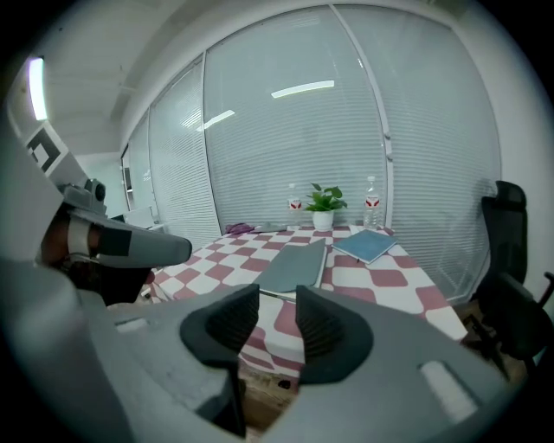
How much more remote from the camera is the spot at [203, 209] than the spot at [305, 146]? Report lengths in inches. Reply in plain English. by 13.8 inches
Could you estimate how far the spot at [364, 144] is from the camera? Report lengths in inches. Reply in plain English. Somewhere near 20.1 inches.
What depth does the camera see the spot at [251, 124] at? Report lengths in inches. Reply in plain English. Close to 26.2 inches.
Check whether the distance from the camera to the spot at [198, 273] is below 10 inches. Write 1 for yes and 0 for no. 0
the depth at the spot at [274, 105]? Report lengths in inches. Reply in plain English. The spot at [274, 105] sits about 23.3 inches away.
